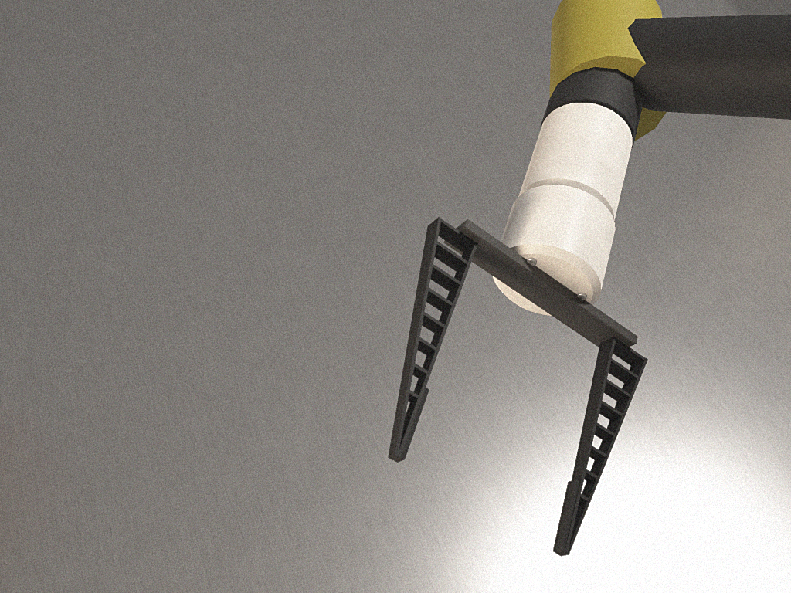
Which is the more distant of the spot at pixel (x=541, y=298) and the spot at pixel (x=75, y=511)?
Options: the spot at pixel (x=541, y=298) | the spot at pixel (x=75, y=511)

the spot at pixel (x=75, y=511)

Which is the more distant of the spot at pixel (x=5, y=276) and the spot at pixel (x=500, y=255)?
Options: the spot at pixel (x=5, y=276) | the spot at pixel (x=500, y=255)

the spot at pixel (x=5, y=276)

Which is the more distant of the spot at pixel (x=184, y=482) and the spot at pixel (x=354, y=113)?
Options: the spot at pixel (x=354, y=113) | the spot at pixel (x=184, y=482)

the spot at pixel (x=354, y=113)

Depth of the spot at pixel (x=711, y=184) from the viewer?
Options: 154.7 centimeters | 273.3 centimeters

154.7 centimeters

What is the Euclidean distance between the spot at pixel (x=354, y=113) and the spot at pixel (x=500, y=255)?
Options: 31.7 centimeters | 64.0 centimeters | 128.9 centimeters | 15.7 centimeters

128.9 centimeters

